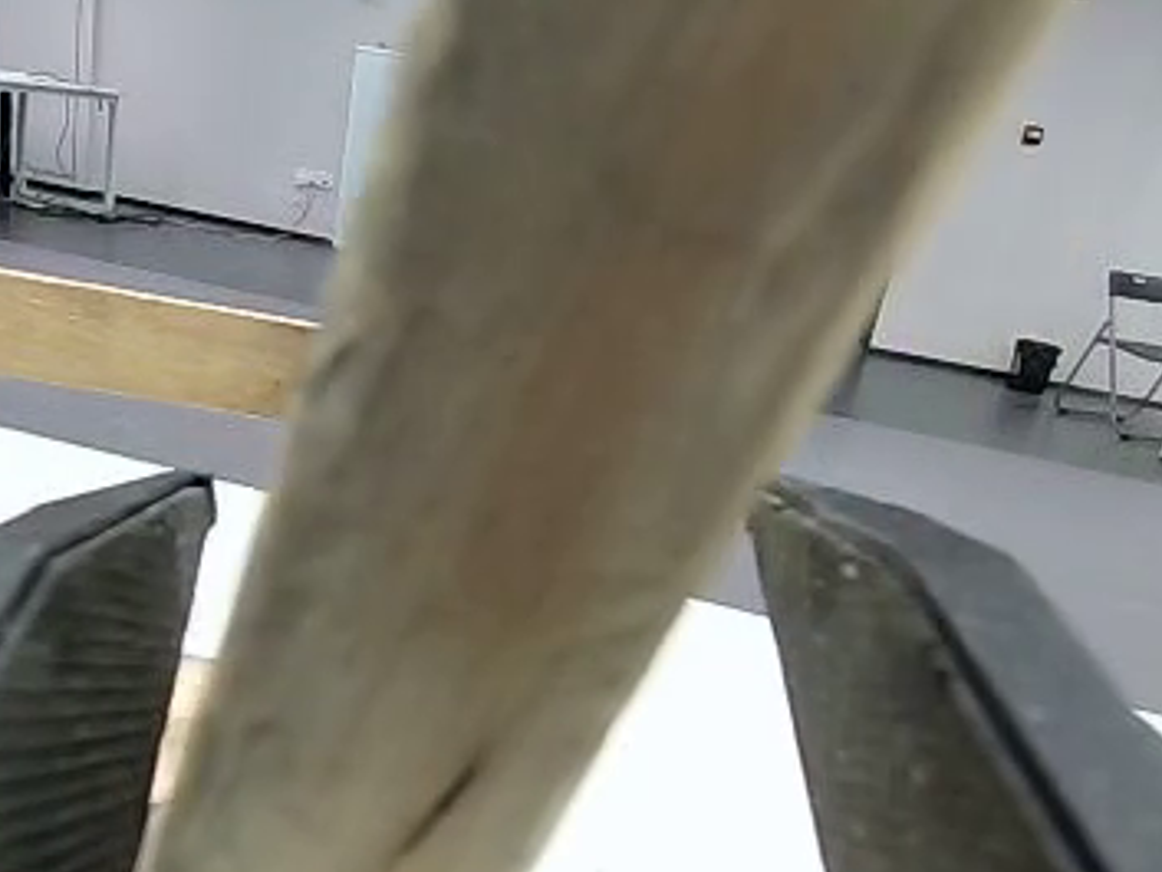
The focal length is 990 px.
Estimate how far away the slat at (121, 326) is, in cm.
22.3
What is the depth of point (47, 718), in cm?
7.3
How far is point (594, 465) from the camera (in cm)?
6.8
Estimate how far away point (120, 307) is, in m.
0.22
